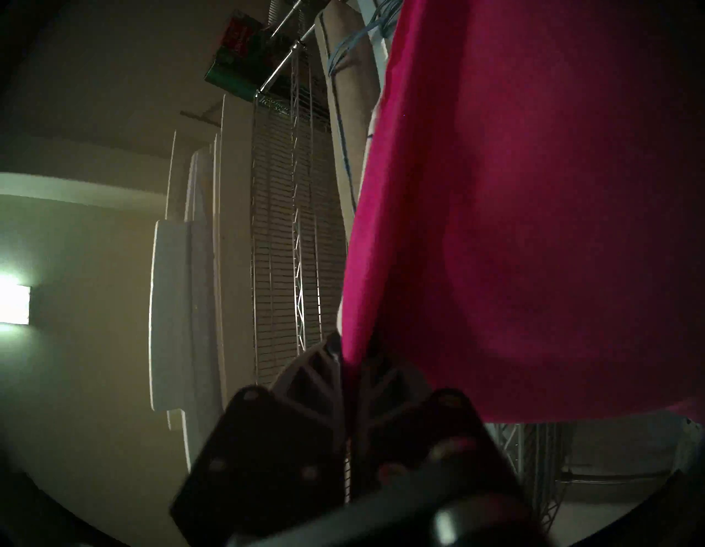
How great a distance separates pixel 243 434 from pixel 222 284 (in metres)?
0.694

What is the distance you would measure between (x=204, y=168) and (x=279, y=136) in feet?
0.892

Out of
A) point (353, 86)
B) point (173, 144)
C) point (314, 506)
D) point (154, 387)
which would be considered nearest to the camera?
point (314, 506)

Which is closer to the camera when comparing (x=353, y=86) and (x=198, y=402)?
(x=353, y=86)

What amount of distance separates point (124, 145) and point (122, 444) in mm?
1771

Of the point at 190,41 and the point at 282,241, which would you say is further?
the point at 190,41

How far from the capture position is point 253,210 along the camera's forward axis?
0.771 metres

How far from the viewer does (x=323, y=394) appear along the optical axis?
81 mm

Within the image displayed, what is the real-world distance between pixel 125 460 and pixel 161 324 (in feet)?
4.657

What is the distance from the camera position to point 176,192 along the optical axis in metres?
0.747

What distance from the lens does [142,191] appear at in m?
1.355

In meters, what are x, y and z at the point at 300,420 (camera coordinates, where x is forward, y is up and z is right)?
(0.069, -0.040, -0.014)

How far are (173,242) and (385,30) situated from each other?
27.20 inches

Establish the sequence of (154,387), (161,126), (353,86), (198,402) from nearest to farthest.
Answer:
(353,86), (154,387), (198,402), (161,126)

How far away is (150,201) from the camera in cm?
146.1

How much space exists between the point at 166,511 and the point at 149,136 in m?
2.362

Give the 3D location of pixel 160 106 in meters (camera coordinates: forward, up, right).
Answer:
(1.508, 1.089, -1.256)

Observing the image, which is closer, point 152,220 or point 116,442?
point 116,442

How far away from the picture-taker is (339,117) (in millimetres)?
466

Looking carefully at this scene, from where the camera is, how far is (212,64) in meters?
0.773

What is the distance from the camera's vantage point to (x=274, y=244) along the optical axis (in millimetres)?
797

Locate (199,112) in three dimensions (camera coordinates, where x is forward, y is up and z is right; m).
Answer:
(1.682, 1.105, -1.051)

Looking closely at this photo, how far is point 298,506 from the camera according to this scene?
0.046 m
